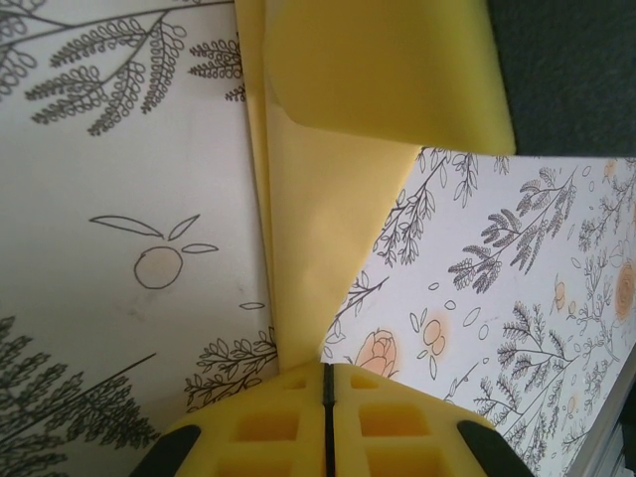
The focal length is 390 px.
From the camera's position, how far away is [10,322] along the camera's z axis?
58 millimetres

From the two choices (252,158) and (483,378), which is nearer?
(252,158)

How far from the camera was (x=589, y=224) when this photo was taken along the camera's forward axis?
8.00 inches

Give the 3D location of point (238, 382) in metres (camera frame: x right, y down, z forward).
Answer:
(-0.018, 0.031, 0.083)

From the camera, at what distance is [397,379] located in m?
0.115

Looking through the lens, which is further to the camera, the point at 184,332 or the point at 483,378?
the point at 483,378

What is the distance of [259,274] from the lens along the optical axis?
0.276 ft

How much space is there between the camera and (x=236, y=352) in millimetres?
82

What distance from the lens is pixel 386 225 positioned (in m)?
0.107

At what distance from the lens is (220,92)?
7.6 centimetres

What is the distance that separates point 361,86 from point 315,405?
5.4 cm

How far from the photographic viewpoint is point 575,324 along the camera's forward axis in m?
0.201

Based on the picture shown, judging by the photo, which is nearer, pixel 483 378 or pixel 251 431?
pixel 251 431

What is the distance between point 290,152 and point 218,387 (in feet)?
0.166

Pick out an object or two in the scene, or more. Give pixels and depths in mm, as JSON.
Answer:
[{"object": "paper", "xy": [324, 220], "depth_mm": 85}]

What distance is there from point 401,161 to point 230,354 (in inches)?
2.31

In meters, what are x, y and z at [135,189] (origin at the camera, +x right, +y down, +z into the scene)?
(-0.033, -0.009, 0.068)

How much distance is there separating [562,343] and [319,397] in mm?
172
